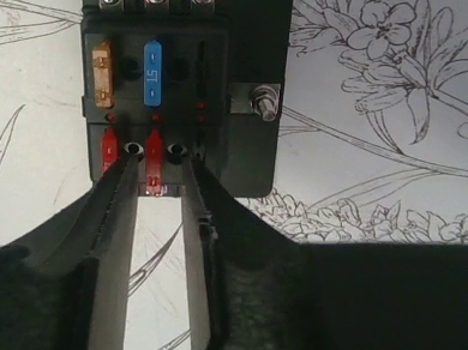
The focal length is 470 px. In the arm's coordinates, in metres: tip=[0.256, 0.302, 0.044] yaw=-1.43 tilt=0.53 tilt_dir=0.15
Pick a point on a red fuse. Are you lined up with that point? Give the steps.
Red fuse: at (155, 151)
Where the gripper would land: (148, 157)
Offset right in the image ~ 0.002 m
Offset up in the image ~ 0.003 m
Image right, in the arm's axes = (cos(yaw), sin(yaw)) = (cos(-1.43), sin(-1.43)) = (0.140, -0.990)
Image up, in the arm's axes = (-sin(yaw), cos(yaw)) = (0.990, 0.140)
Move = offset right * image right + offset up * image up = 0.002 * (0.140, -0.990) + 0.003 * (0.990, 0.140) = (0.003, -0.002) m
Goal = tip + move = (0.256, 0.302) + (0.003, -0.002) = (0.259, 0.300) m
Length of the move = sqrt(0.003**2 + (-0.002)**2) = 0.004 m
Lined up (within 0.02 m)? 0.004 < 0.02, so yes
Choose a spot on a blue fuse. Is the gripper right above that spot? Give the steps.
Blue fuse: at (153, 49)
Where the gripper would land: (148, 157)
Offset right in the image ~ 0.002 m
Offset up in the image ~ 0.037 m
Image right, in the arm's axes = (cos(yaw), sin(yaw)) = (cos(-1.43), sin(-1.43)) = (0.140, -0.990)
Image up, in the arm's axes = (-sin(yaw), cos(yaw)) = (0.990, 0.140)
Move = offset right * image right + offset up * image up = 0.002 * (0.140, -0.990) + 0.037 * (0.990, 0.140) = (0.037, 0.003) m
Goal = tip + move = (0.256, 0.302) + (0.037, 0.003) = (0.293, 0.305) m
Length of the move = sqrt(0.037**2 + 0.003**2) = 0.037 m
Lined up (within 0.02 m)? 0.037 >= 0.02, so no
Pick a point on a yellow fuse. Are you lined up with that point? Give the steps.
Yellow fuse: at (102, 52)
Where the gripper would land: (148, 157)
Offset right in the image ~ -0.013 m
Offset up in the image ~ 0.036 m
Image right, in the arm's axes = (cos(yaw), sin(yaw)) = (cos(-1.43), sin(-1.43)) = (0.140, -0.990)
Image up, in the arm's axes = (-sin(yaw), cos(yaw)) = (0.990, 0.140)
Move = offset right * image right + offset up * image up = -0.013 * (0.140, -0.990) + 0.036 * (0.990, 0.140) = (0.034, 0.018) m
Goal = tip + move = (0.256, 0.302) + (0.034, 0.018) = (0.290, 0.320) m
Length of the move = sqrt(0.034**2 + 0.018**2) = 0.038 m
Lined up (within 0.02 m)? 0.038 >= 0.02, so no
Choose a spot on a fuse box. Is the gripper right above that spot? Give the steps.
Fuse box: at (184, 49)
Where the gripper would land: (148, 157)
Offset right in the image ~ 0.011 m
Offset up in the image ~ 0.036 m
Image right, in the arm's axes = (cos(yaw), sin(yaw)) = (cos(-1.43), sin(-1.43)) = (0.140, -0.990)
Image up, in the arm's axes = (-sin(yaw), cos(yaw)) = (0.990, 0.140)
Move = offset right * image right + offset up * image up = 0.011 * (0.140, -0.990) + 0.036 * (0.990, 0.140) = (0.037, -0.006) m
Goal = tip + move = (0.256, 0.302) + (0.037, -0.006) = (0.293, 0.296) m
Length of the move = sqrt(0.037**2 + (-0.006)**2) = 0.037 m
Lined up (within 0.02 m)? 0.037 >= 0.02, so no
